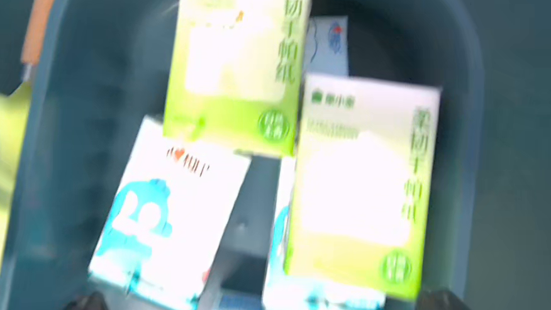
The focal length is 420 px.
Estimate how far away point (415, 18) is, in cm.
18.4
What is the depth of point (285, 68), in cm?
16.8
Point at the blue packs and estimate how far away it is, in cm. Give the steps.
Position in the image: (168, 213)
Edge pixels: (115, 197), (221, 237)
Span in pixels = sqrt((221 - 115)**2 + (237 - 197)**2) = 113 px
Physical span ~ 5.1 cm
Depth = focal length * physical span / span in pixels = 420 * 5.1 / 113 = 19.0 cm
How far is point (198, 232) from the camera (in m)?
0.189
